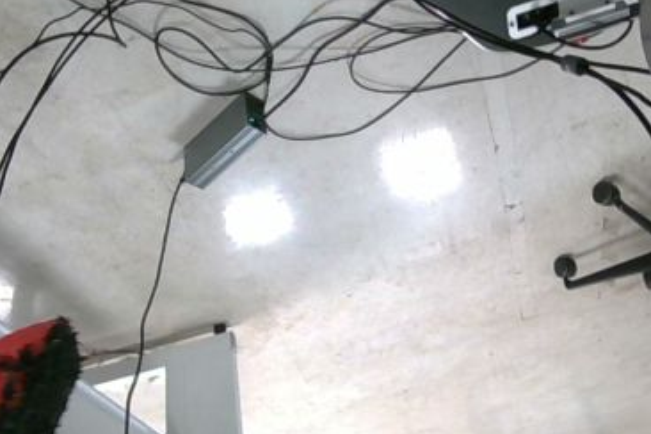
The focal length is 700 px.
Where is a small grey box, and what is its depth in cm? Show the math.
Location: (223, 141)
Opposite edges: (181, 179), (262, 104)
Size in the image = √((262 - 181)² + (179 - 104)²) = 110 px
Physical size ≈ 22.9 cm
Depth = focal length · physical size / size in the image = 700 · 22.9 / 110 = 145.7 cm
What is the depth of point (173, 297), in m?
1.920
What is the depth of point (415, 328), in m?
2.328
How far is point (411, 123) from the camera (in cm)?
155.8
